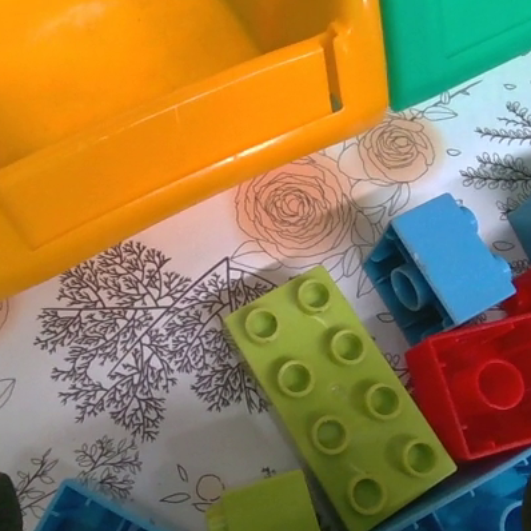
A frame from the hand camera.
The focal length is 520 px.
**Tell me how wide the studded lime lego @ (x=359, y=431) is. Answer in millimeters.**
31 mm.

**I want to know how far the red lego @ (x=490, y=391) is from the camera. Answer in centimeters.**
13.4 cm.

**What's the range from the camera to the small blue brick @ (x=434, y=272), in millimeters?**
130 mm.

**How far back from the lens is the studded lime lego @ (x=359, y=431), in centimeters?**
12.9 cm.

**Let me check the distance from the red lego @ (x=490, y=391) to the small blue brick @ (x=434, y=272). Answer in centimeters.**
3.5 cm.

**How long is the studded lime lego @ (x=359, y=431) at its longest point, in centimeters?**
6.2 cm.

